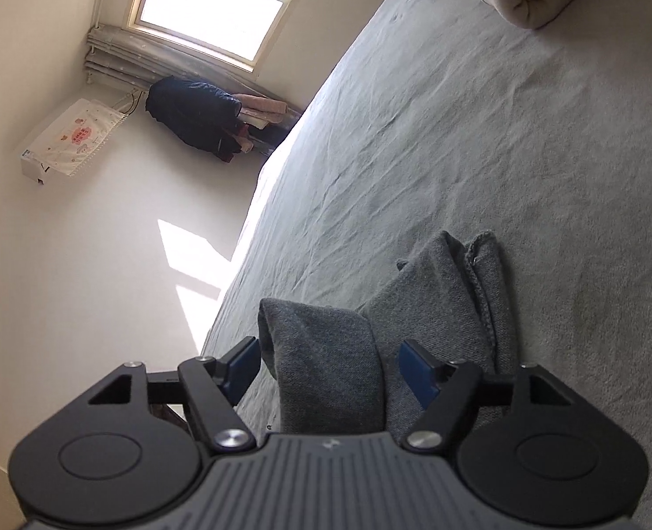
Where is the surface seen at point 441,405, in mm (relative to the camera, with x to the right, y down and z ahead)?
(27, 33, 69)

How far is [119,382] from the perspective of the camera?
0.073 metres

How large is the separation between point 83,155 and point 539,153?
2472mm

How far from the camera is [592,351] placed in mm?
101

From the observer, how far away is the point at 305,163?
0.907 m

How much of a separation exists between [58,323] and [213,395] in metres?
1.943

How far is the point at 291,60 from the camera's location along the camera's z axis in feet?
6.920

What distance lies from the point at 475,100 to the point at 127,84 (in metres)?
3.006

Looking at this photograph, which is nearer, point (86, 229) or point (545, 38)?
point (545, 38)

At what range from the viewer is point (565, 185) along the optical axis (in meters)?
0.143

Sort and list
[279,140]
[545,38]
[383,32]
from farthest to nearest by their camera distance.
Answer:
[279,140]
[383,32]
[545,38]

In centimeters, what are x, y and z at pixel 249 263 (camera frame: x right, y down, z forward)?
(-25.1, -0.4, 105.7)

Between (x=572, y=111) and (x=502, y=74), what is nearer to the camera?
(x=572, y=111)

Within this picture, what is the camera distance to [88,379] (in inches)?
51.72

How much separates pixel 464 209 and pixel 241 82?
101.40 inches

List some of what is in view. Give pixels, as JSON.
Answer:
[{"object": "sweater", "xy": [326, 359]}]

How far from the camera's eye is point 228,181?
2411mm

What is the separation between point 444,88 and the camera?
31.3 cm
